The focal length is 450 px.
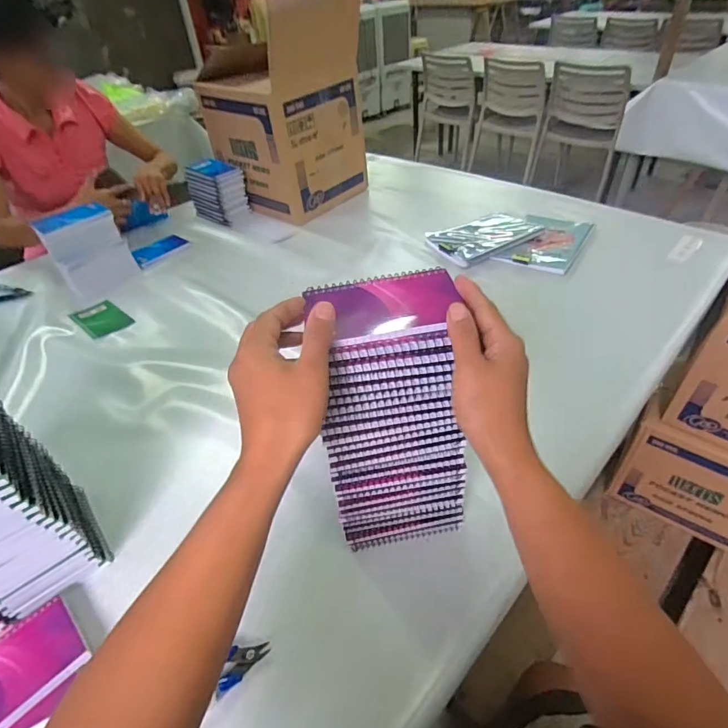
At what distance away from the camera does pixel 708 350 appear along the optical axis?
0.83 meters

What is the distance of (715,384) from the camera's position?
2.814 ft

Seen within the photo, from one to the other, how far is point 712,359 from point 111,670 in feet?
3.31

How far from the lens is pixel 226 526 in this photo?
274 millimetres

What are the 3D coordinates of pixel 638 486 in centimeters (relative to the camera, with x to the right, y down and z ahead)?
(67.9, 30.3, 108.4)

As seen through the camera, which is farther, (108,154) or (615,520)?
(108,154)

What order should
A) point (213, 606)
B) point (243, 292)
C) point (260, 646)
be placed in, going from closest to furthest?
1. point (213, 606)
2. point (260, 646)
3. point (243, 292)

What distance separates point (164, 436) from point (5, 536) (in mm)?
268

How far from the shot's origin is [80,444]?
647 mm

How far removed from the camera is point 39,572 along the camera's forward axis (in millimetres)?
445

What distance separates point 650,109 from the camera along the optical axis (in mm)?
1985

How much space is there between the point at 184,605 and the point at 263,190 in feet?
3.45

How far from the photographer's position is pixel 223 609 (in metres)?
0.27

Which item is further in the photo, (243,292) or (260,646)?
(243,292)

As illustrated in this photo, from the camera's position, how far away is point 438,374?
35.3 centimetres

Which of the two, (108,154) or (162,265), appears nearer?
(162,265)

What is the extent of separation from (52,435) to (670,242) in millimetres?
1186

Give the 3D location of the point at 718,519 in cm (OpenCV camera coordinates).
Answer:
(80.2, 35.1, 98.9)

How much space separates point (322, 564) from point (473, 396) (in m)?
0.28

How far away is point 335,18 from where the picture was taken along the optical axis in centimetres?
95.4

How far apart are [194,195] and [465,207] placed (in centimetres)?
70.8

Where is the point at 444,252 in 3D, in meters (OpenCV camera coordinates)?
(0.172, -0.237, 0.949)

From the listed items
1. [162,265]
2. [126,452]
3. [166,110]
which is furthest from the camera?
[166,110]
